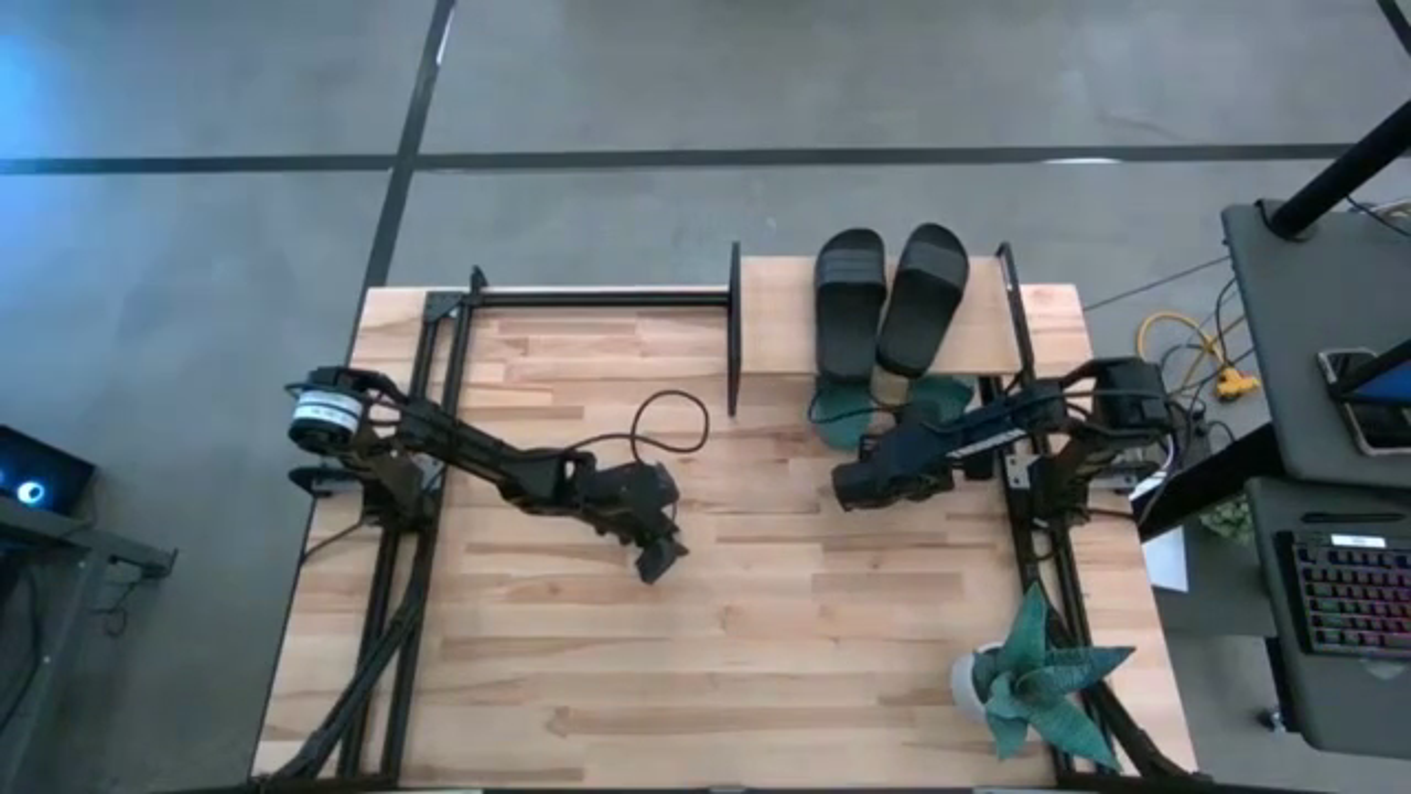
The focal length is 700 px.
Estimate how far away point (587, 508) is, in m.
0.881
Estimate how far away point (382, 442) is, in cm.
68.8
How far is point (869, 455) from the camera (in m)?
1.007
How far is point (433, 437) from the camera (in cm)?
71.1
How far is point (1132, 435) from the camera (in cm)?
66.6
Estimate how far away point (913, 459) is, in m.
0.805
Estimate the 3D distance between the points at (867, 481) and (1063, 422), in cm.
26.9
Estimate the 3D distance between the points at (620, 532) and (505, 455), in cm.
20.7
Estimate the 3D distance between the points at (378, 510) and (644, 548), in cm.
34.6
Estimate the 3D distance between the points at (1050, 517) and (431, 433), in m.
0.766
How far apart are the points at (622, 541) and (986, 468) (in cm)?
50.0
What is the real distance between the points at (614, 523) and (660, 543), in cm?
6.6
